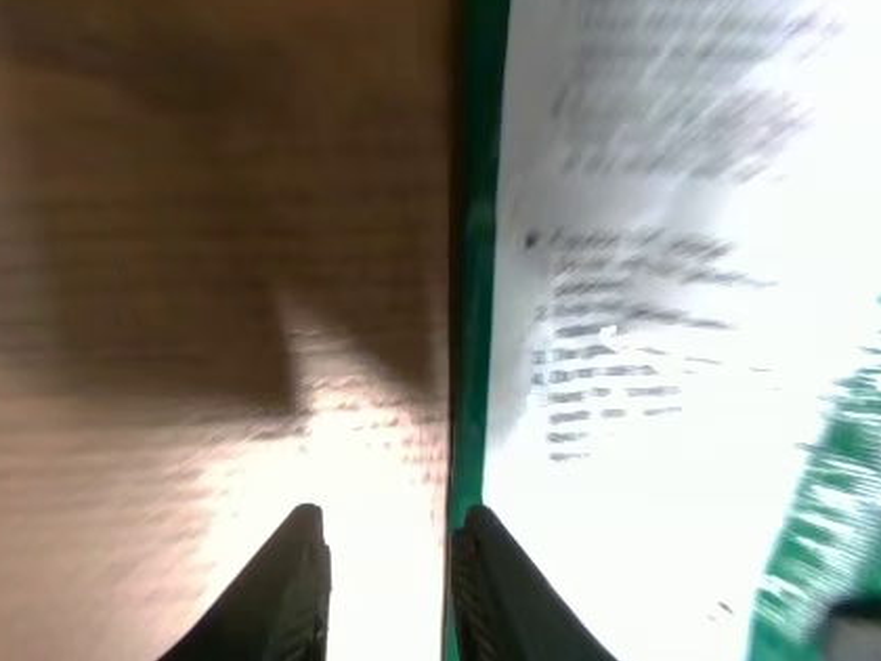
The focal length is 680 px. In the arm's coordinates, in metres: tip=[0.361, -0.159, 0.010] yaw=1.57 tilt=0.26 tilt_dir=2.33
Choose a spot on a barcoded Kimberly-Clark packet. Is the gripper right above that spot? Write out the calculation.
Barcoded Kimberly-Clark packet: pixel (749, 443)
Spot straight below the gripper: (357, 473)
Offset right in the image ≈ 0.069 m
Offset up in the image ≈ 0.003 m
Image right, in the arm's axes = (cos(yaw), sin(yaw)) = (cos(1.57), sin(1.57)) = (0.001, 1.000)
Image up, in the arm's axes = (-sin(yaw), cos(yaw)) = (-1.000, 0.001)
Move = offset right × image right + offset up × image up = 0.069 × (0.001, 1.000) + 0.003 × (-1.000, 0.001) = (-0.003, 0.069) m
Goal = tip + move = (0.361, -0.159) + (-0.003, 0.069) = (0.358, -0.090) m
Length of the move = √((-0.003)² + 0.069²) = 0.069 m
Lined up (within 0.02 m)? 0.069 ≥ 0.02, so no
